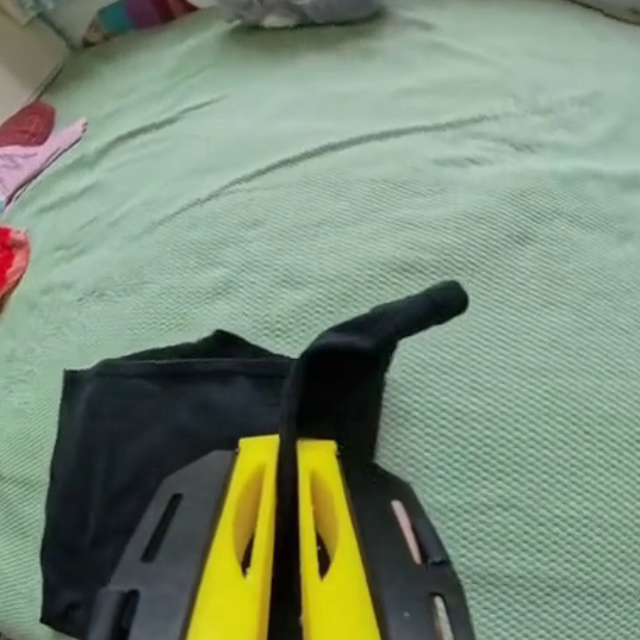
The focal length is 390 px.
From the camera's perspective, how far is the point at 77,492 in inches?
13.84

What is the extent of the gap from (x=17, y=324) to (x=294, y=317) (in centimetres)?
49.1

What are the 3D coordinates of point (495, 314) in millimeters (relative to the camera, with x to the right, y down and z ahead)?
(166, -13, 365)

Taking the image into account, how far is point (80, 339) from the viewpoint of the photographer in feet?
1.560

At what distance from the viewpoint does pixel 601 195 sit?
415 mm

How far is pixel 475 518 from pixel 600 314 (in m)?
0.236

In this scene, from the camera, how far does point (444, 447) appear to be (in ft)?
1.032

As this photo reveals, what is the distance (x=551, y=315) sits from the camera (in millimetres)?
353

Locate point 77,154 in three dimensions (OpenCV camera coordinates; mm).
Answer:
(-516, -410, 778)

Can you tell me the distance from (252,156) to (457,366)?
0.411 meters

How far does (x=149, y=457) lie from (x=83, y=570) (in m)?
0.162

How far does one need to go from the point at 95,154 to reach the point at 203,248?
0.481 meters

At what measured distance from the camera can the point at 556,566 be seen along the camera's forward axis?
0.242 metres

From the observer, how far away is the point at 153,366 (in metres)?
0.397

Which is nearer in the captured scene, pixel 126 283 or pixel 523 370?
pixel 523 370

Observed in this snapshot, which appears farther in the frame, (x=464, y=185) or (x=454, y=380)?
(x=464, y=185)

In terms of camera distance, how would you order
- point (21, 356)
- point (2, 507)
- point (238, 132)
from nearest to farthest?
point (2, 507) → point (21, 356) → point (238, 132)

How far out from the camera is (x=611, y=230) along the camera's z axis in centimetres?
38.8

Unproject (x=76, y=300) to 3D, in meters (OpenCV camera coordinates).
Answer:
(-0.350, -0.051, 0.520)

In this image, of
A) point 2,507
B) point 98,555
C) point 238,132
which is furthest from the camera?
point 238,132

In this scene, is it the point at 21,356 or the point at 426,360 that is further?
the point at 21,356

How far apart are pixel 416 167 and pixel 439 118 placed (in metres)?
0.126

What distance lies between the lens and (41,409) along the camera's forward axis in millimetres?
437
